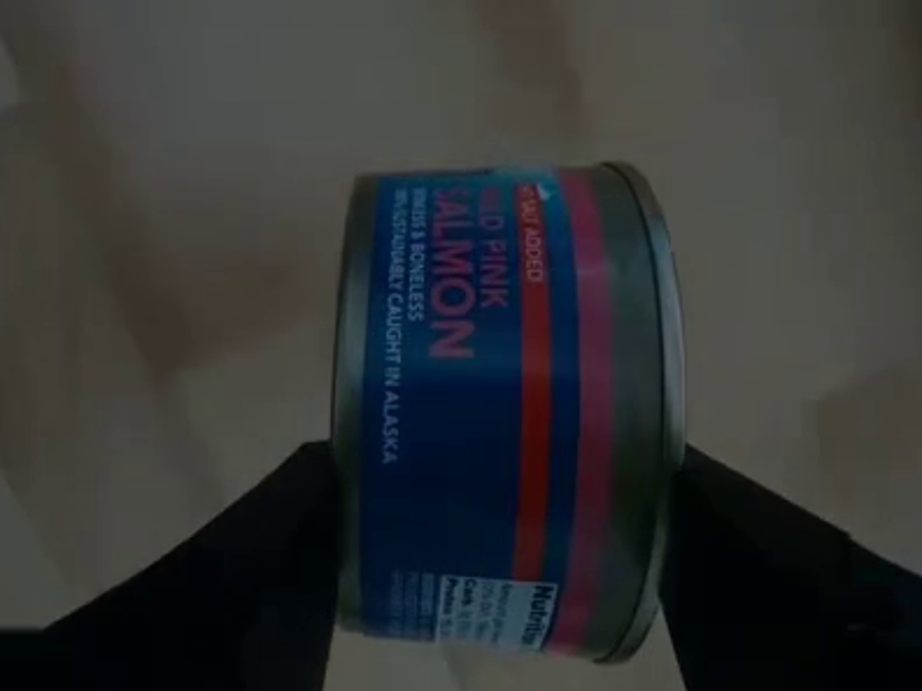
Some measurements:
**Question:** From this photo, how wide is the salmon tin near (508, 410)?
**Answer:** 43 millimetres.

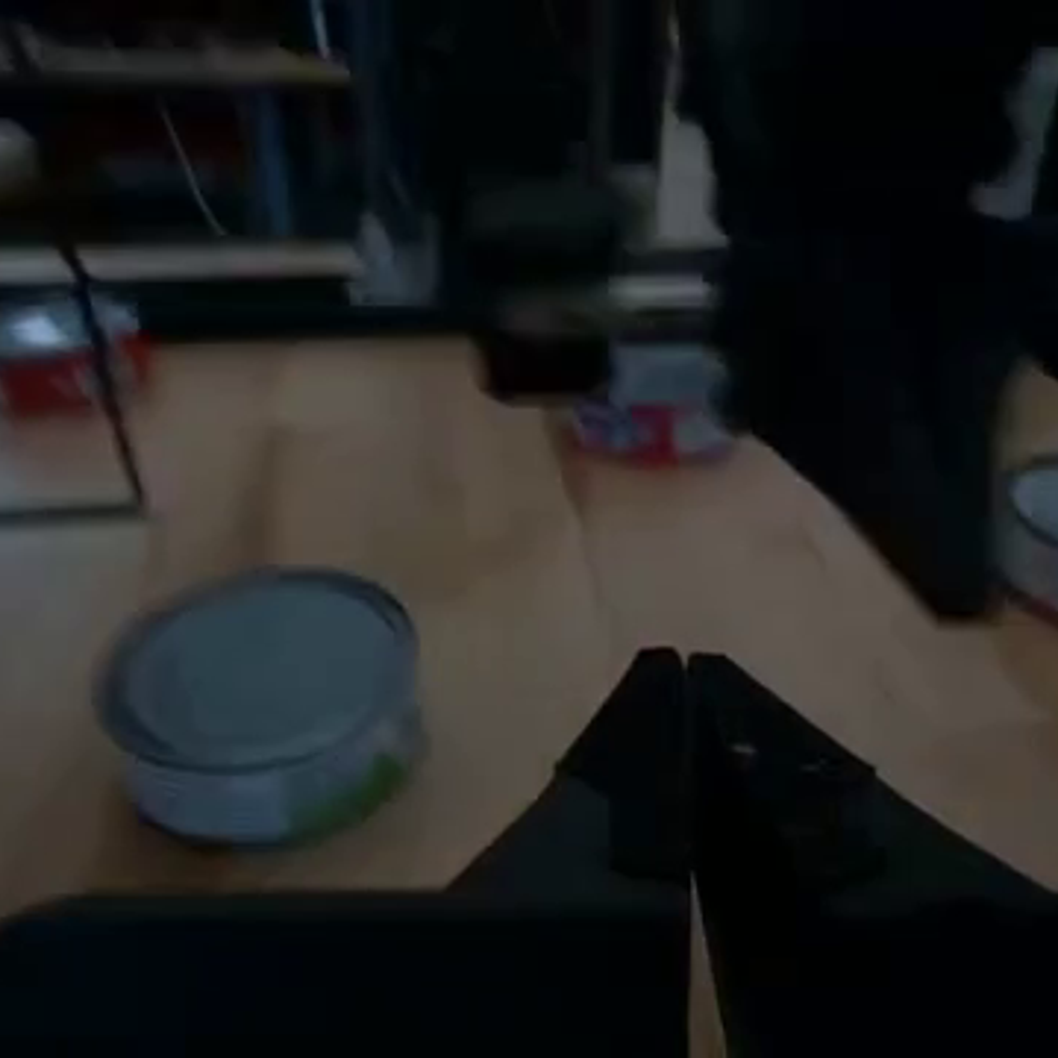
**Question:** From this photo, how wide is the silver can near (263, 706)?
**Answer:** 82 millimetres.

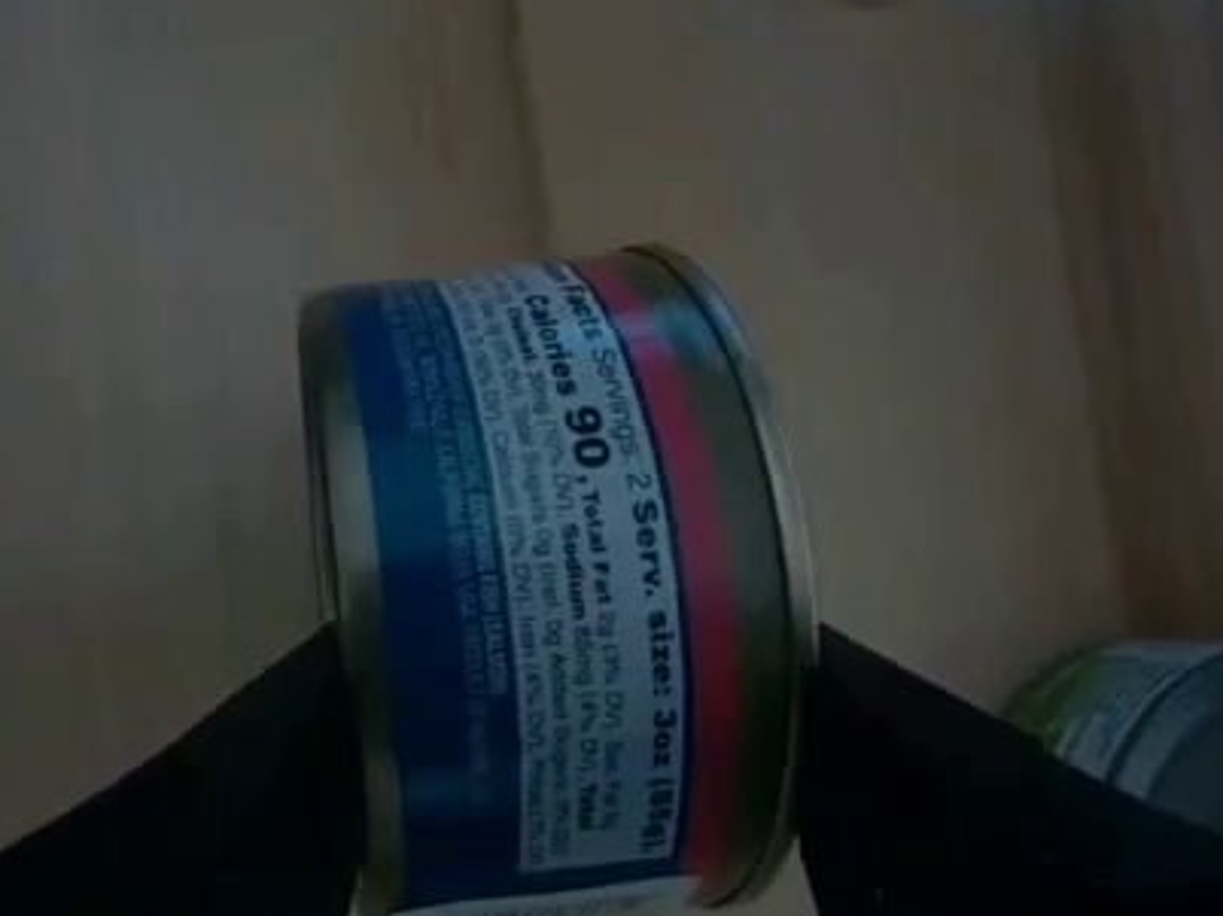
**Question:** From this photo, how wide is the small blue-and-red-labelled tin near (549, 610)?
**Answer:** 43 millimetres.

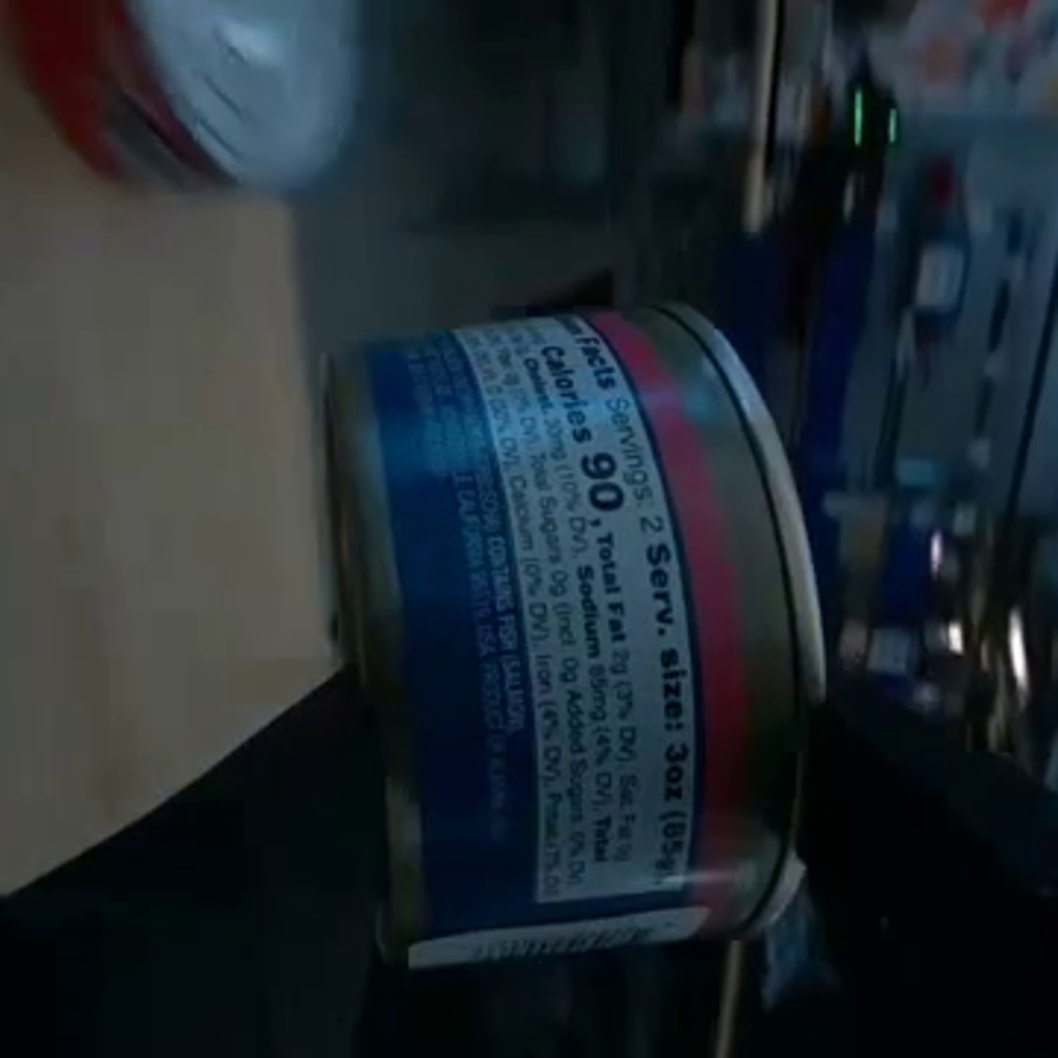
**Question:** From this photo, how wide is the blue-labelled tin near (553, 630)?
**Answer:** 44 millimetres.

